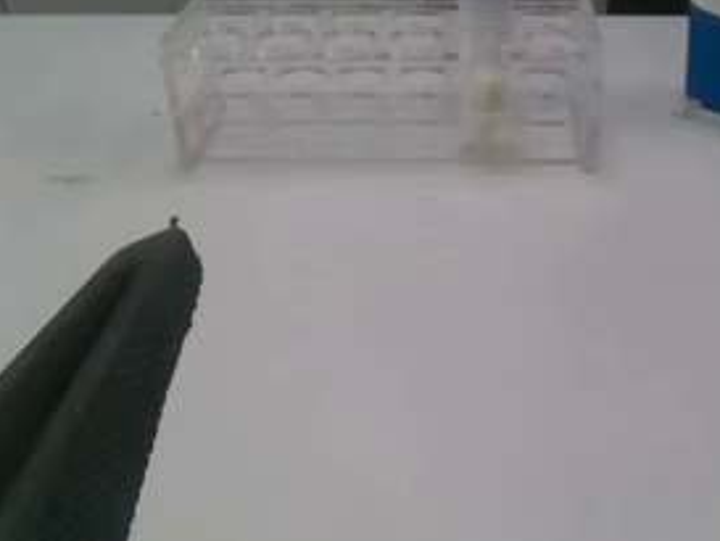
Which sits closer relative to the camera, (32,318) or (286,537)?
(286,537)

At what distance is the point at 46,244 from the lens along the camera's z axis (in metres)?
0.45

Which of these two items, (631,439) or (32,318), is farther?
(32,318)

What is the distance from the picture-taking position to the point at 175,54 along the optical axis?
1.590 feet

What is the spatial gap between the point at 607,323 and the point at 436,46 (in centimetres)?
21.8

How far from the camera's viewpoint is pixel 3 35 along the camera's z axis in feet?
2.27

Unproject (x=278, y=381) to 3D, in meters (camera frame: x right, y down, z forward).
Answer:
(-0.033, 0.046, 0.359)

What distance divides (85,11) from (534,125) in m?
1.18

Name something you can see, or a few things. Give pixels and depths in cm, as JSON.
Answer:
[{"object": "white tube", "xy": [486, 46], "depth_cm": 46.9}]

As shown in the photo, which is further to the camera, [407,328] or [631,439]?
[407,328]

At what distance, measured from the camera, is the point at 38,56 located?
655 mm

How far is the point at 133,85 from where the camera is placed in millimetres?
603

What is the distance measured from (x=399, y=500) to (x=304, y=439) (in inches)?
1.88

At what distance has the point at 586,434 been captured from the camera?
321 mm

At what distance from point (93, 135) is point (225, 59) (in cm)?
10.9

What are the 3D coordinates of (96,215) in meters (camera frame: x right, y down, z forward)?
(-0.138, -0.029, 0.472)

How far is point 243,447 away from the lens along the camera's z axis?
1.085 feet

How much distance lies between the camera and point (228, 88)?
0.50 metres
